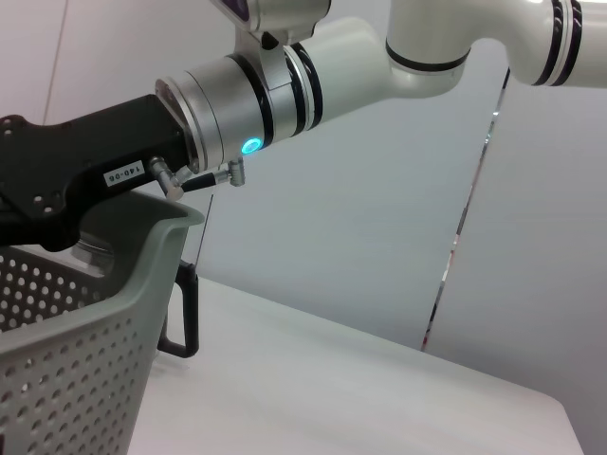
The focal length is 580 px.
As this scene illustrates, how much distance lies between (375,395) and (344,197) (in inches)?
13.81

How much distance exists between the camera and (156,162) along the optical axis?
0.326m

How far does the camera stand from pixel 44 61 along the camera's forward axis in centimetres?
76.5

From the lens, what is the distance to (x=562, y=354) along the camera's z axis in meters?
0.859

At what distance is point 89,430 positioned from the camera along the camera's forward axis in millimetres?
290

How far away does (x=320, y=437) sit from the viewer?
521 mm

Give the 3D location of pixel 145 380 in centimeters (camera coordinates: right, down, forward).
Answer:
(-8.9, 8.9, 34.3)

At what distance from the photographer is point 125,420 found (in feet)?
1.086

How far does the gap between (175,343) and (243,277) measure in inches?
14.69

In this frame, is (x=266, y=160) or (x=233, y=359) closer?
(x=233, y=359)

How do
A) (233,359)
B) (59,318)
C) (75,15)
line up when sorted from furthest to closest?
(75,15)
(233,359)
(59,318)

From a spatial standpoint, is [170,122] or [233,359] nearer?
[170,122]

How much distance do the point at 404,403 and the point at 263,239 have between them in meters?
0.384

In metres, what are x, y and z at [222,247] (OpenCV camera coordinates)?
(-0.124, 0.028, 0.955)

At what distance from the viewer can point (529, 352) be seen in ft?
2.858

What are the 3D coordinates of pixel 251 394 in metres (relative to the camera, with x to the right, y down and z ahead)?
(-0.045, 0.162, 0.571)

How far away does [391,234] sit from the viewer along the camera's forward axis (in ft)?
2.948

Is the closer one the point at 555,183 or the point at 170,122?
the point at 170,122

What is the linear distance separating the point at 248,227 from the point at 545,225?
0.453 meters

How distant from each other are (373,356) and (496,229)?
10.87 inches

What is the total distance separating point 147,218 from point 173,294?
0.445 metres

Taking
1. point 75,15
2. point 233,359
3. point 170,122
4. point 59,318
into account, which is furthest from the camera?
point 75,15

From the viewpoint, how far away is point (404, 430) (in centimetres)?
58.2
